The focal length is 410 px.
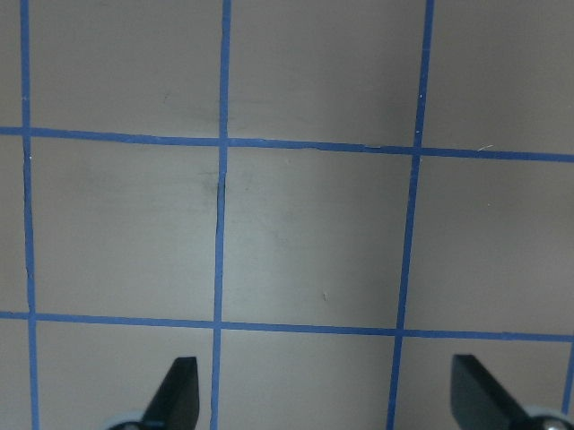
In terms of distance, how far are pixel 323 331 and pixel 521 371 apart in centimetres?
27.7

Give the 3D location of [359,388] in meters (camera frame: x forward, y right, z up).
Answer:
(0.561, 0.092, -0.236)

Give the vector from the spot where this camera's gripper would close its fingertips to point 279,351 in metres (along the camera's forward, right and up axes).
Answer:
(0.392, -0.027, -0.125)

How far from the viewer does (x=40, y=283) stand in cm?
53.5

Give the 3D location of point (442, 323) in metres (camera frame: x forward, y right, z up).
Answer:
(0.550, 0.201, -0.146)

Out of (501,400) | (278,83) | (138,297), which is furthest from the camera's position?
(138,297)

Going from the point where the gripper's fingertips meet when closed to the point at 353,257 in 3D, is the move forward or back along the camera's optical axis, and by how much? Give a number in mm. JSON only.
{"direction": "forward", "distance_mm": 376}

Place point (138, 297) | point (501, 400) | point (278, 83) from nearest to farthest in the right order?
1. point (501, 400)
2. point (278, 83)
3. point (138, 297)

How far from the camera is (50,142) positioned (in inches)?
20.11

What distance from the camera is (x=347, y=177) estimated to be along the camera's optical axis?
522mm

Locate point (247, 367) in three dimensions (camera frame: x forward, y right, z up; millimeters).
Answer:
(555, -59, -205)

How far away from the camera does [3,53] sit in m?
0.495

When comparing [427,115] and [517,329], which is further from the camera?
[517,329]

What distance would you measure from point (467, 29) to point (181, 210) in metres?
0.415

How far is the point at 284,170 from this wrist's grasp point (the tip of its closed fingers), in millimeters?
377

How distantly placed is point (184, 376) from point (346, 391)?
48.3 centimetres

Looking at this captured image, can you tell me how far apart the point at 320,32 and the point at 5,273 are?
50.1 cm

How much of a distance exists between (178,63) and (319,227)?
26.5cm

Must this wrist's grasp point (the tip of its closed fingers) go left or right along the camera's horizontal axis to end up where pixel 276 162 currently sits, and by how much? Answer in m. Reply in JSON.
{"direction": "left", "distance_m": 0.030}

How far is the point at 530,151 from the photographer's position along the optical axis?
521mm

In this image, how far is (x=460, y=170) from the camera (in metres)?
0.523

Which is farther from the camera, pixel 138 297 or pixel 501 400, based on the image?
pixel 138 297

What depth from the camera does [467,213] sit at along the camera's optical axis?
0.530 meters

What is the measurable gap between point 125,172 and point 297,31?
0.272 m

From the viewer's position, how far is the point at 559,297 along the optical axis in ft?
1.797

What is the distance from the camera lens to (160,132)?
511 millimetres

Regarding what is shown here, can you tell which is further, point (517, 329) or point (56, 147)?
point (517, 329)
